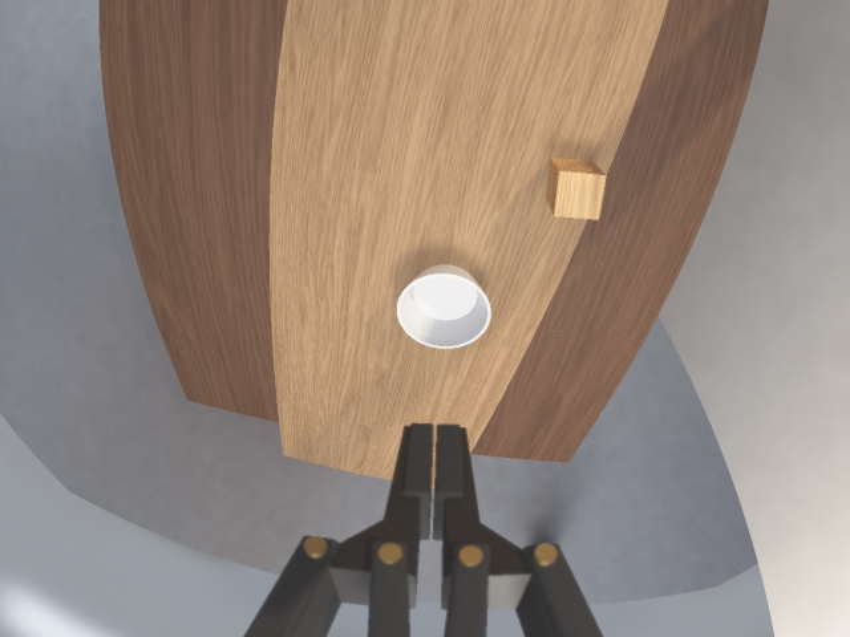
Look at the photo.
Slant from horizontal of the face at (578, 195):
0°
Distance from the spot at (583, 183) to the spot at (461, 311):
15.3 centimeters
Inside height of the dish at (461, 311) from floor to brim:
2.6 centimeters
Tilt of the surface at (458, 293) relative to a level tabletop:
0°
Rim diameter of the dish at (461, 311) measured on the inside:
7.0 centimeters
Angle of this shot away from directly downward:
39°
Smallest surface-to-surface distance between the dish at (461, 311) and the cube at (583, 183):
7.8 centimeters
